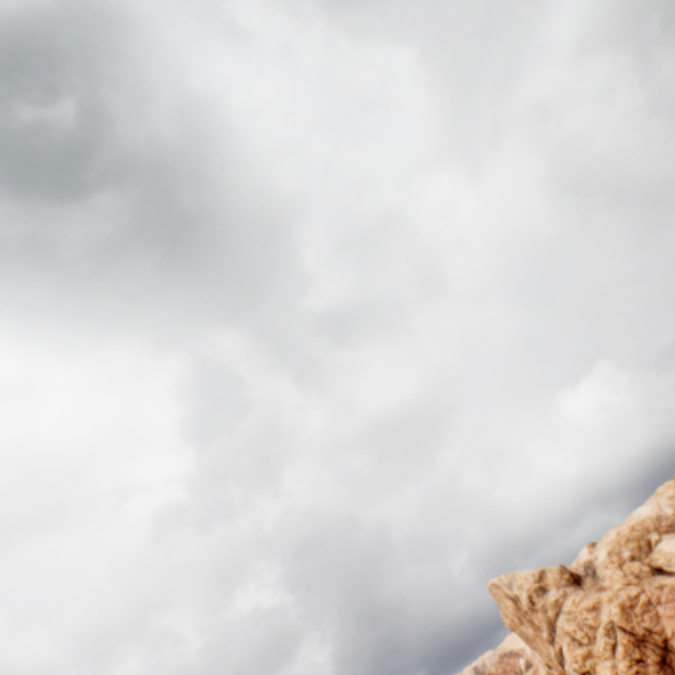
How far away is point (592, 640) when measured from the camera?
61877 millimetres

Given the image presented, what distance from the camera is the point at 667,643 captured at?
56.9 meters

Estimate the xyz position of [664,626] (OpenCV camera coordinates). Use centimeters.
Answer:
(4103, 3493, 5776)

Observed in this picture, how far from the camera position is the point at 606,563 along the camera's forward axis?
242 ft

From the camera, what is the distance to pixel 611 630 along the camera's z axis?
2411 inches

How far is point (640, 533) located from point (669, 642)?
19.6 meters

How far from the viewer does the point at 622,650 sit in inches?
2300

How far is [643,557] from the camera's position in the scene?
71923 mm

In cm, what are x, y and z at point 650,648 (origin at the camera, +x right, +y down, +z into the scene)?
(3897, 3735, 5749)

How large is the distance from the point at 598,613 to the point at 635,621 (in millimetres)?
5461

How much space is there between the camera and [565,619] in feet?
218

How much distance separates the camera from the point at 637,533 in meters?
73.9

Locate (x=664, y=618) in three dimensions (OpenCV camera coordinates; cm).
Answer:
(4142, 3428, 5831)

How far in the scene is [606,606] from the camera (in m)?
63.9

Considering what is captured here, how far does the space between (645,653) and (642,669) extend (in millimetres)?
1790
